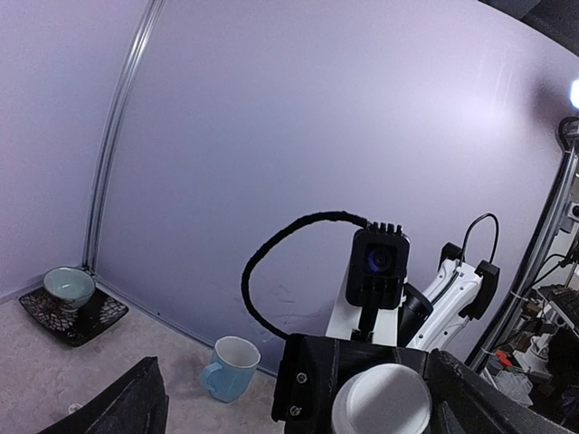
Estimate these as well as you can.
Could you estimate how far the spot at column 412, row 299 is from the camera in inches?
10.4in.
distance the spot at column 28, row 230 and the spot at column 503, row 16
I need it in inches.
44.7in.
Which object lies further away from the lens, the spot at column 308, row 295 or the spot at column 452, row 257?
The spot at column 308, row 295.
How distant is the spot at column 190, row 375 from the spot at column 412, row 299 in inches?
18.9in.
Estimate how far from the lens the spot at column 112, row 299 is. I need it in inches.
25.2in.
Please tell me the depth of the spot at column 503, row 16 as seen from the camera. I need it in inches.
18.9in.
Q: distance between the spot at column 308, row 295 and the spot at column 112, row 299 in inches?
17.6in.
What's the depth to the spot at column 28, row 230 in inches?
21.4in.
